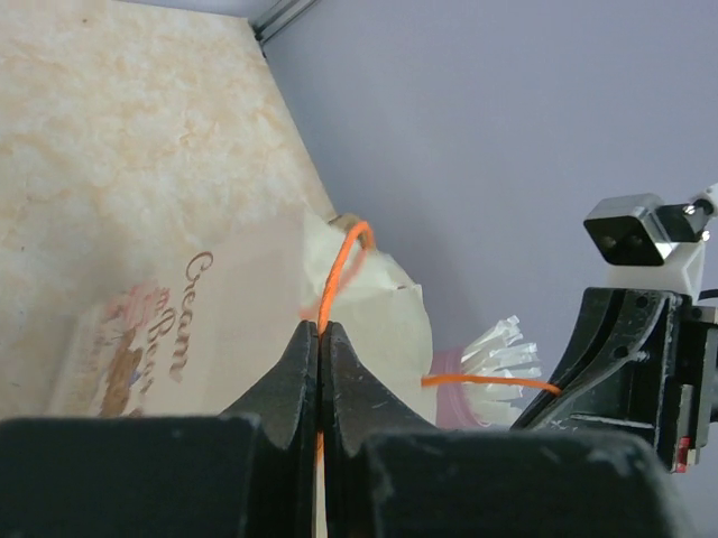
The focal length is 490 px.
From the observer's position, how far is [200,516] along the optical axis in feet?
0.095

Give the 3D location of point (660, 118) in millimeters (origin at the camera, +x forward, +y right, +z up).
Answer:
(632, 375, 189)

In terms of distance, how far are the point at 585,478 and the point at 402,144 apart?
2.569ft

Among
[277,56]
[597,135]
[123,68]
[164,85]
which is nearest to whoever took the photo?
[123,68]

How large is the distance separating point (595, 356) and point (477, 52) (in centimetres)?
53.0

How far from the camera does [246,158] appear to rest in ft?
2.117

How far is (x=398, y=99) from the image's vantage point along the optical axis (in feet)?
2.499

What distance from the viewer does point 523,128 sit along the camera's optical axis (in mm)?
702

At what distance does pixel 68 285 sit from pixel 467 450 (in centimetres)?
45.1

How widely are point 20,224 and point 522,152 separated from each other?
2.058 feet

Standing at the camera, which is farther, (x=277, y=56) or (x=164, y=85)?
(x=277, y=56)

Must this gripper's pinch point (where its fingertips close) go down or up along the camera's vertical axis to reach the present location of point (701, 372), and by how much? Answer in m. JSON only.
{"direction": "down", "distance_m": 0.038}

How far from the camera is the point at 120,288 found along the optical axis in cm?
44.1

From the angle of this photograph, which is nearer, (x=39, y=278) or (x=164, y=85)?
(x=39, y=278)

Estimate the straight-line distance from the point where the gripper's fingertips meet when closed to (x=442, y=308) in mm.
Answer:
720

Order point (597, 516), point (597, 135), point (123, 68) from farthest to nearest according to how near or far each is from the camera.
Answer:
point (597, 135)
point (123, 68)
point (597, 516)

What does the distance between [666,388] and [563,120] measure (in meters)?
0.487

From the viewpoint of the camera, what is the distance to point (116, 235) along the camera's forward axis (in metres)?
0.454

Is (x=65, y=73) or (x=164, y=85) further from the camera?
(x=164, y=85)

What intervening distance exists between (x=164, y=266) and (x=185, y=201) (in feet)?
0.289

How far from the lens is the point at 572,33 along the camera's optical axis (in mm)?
640

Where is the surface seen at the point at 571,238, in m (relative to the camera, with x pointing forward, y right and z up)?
(0.724, 0.305, 0.045)

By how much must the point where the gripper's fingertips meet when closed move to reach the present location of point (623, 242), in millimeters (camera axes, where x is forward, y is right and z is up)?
(171, 179, 36)

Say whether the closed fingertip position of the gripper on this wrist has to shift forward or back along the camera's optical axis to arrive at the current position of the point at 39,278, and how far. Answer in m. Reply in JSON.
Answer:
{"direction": "forward", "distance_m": 0.235}

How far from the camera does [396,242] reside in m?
0.845

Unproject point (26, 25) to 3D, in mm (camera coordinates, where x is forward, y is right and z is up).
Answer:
(438, -320, 235)

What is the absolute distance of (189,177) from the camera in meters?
0.552
